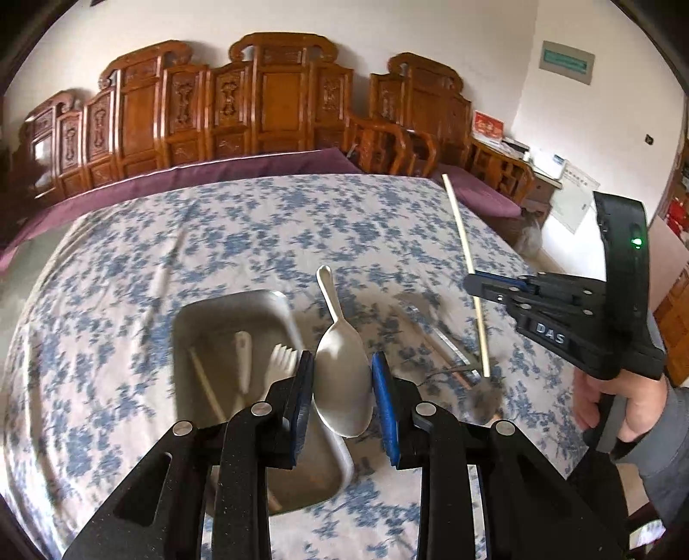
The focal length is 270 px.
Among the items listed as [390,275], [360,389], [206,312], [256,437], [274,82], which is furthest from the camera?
[274,82]

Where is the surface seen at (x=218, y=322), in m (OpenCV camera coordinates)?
(-0.137, 0.032, 0.266)

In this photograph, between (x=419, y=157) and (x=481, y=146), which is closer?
(x=419, y=157)

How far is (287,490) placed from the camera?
0.178 meters

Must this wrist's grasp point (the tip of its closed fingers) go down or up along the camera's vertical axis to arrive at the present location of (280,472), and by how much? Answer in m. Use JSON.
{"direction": "down", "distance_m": 0.123}

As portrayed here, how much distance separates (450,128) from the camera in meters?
1.280

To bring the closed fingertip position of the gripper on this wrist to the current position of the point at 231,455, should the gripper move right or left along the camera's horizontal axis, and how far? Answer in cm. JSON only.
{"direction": "left", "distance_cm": 3.0}

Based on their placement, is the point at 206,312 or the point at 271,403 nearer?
the point at 271,403

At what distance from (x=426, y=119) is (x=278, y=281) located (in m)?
1.414

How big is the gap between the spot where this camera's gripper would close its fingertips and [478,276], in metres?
0.141

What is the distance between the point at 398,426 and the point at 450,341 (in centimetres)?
27.5

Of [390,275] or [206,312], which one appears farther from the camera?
[390,275]

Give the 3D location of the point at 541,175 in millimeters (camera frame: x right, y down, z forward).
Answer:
(1180, -704, 1140)

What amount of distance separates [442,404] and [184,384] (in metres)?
0.263

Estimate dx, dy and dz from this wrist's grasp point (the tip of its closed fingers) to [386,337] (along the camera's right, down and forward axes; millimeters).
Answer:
(51, 19, 184)

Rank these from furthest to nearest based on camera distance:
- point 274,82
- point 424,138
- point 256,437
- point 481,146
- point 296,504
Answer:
point 481,146 > point 274,82 > point 424,138 > point 296,504 > point 256,437

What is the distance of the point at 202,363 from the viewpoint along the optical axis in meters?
0.247

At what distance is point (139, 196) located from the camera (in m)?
0.721

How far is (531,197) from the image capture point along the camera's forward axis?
1239 mm

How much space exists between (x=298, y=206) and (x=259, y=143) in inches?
31.86

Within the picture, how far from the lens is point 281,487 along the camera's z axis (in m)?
0.179

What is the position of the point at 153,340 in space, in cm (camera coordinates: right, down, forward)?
(-23.1, 5.7, 25.6)

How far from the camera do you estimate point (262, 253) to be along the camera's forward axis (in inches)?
15.42

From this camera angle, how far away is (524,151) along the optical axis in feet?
4.435

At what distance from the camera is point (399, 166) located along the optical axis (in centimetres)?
79.5

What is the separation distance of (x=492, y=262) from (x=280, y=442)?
531 millimetres
